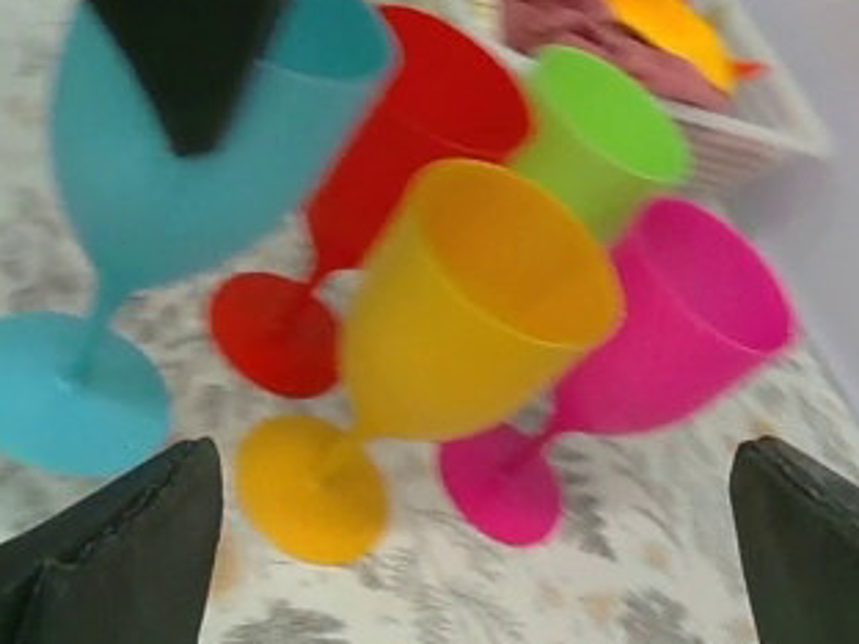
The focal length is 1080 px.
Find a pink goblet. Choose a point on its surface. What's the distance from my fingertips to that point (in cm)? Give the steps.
Where the fingertips would meet: at (478, 458), depth ≈ 14.9 cm
Pink goblet: at (739, 304), depth ≈ 47.3 cm
Ahead = object depth - fingertip depth = 47.3 - 14.9 = 32.4 cm
Right of the fingertips ≈ 11.3 cm
Down from the fingertips ≈ -2.7 cm
Distance = √(ahead² + right² + down²) = √(32.4² + 11.3² + (-2.7)²) = 34.4 cm
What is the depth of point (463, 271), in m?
0.422
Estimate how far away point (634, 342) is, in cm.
42.6
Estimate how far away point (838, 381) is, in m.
0.812
